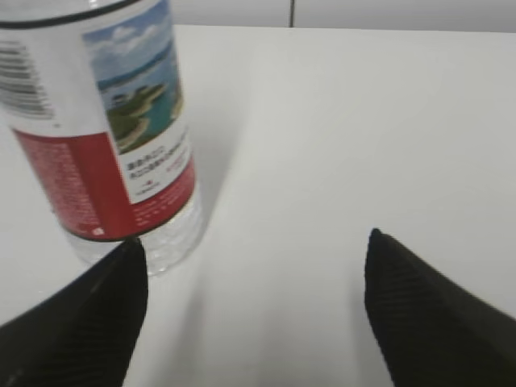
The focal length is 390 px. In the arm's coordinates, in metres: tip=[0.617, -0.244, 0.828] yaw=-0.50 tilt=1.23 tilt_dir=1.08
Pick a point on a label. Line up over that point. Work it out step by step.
Label: at (106, 128)
Where the gripper would land: (257, 345)
Gap right in the picture ~ -0.048 m
Gap up in the picture ~ 0.035 m
Picture right, in the arm's axes = (cos(yaw), sin(yaw)) = (cos(-0.50), sin(-0.50)) = (0.878, -0.479)
Picture up, in the arm's axes = (-sin(yaw), cos(yaw)) = (0.479, 0.878)
Move = gap right * picture right + gap up * picture up = -0.048 * (0.878, -0.479) + 0.035 * (0.479, 0.878) = (-0.025, 0.054) m
Target = tip + move = (0.617, -0.244) + (-0.025, 0.054) = (0.592, -0.190) m
Length of the move = sqrt((-0.025)**2 + 0.054**2) = 0.060 m
Lined up before the move (within 0.02 m)? 0.060 >= 0.02, so no
